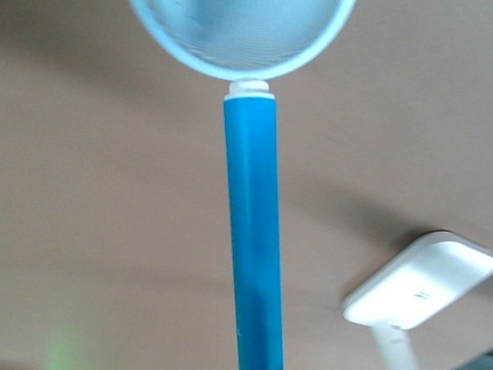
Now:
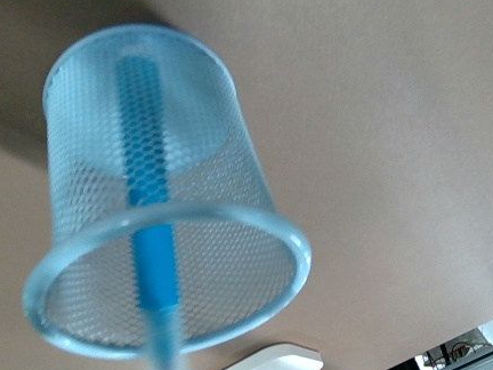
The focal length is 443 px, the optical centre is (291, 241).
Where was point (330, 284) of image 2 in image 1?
[476, 135]
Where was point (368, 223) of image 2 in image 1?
out of view
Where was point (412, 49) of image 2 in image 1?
out of view
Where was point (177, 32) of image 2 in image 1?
out of view
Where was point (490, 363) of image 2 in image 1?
out of view
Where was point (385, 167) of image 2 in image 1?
out of view
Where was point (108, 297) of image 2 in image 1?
[212, 37]
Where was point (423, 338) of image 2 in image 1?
out of view
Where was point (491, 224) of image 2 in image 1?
out of view
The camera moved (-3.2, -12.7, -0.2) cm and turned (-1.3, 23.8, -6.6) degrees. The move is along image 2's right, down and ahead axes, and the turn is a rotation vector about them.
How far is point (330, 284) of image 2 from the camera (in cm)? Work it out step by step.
Match in image 1: (476, 135)
Lens distortion: small
Corrected for the turn = (476, 135) rotated by (1.3, -23.8, 6.6) degrees = (293, 144)
Shift in y = 144 − 284 = -140 px
Pixels from centre = 144 − 241 = -97 px
Depth = (focal length × move down − pixels from centre × move ahead) / shift = (443 × (-12.7) − (-97) × (-0.2)) / (-140) = (-5626.1 − 19.4) / (-140) = -5645.5 / (-140) = 40.3 cm
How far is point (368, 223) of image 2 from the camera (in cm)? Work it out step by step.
Match in image 1: out of view, so can't triangulate
Estimated depth ≈ 33.3 cm
